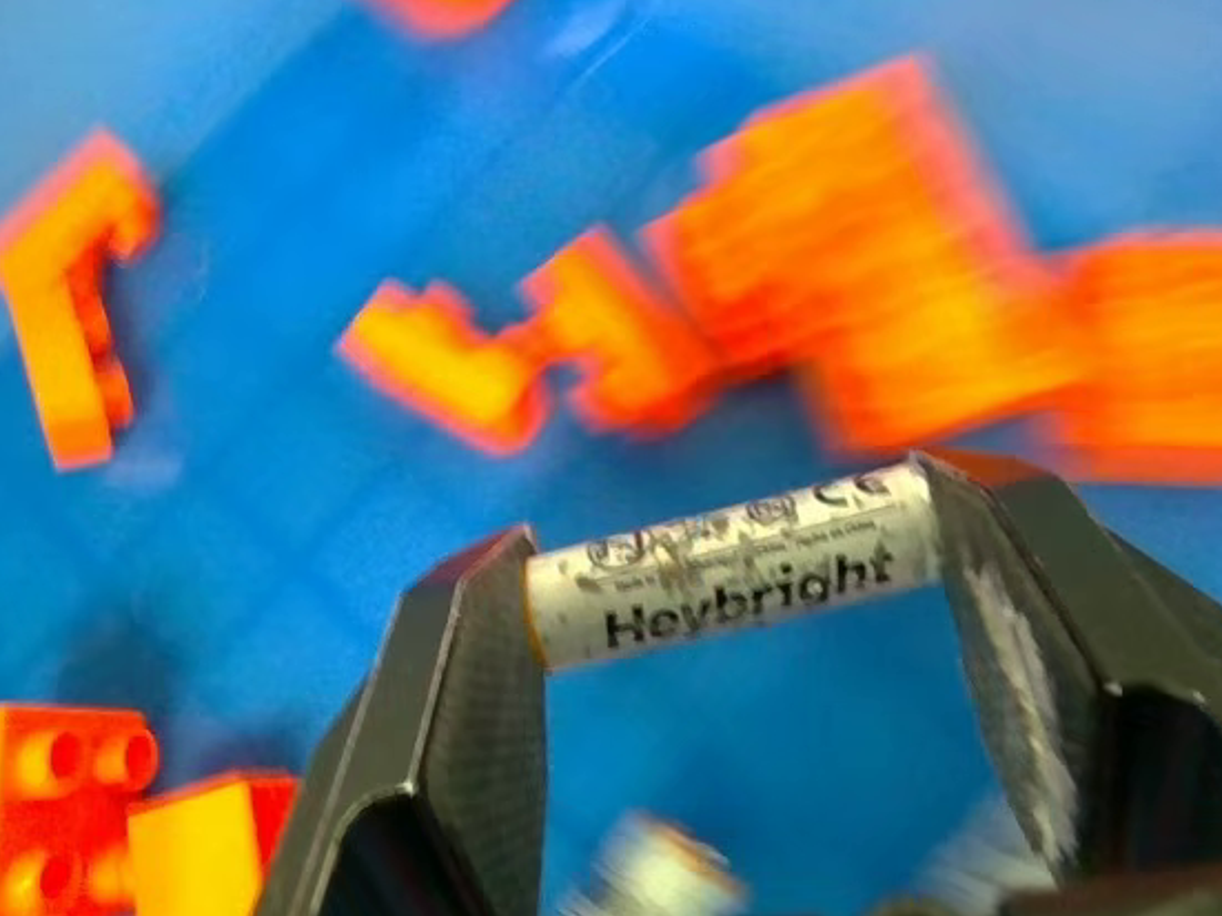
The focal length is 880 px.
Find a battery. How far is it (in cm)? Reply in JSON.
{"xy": [732, 564], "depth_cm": 9.4}
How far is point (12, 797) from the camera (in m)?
0.128
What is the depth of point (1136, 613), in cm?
6.5
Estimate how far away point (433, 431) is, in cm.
16.8
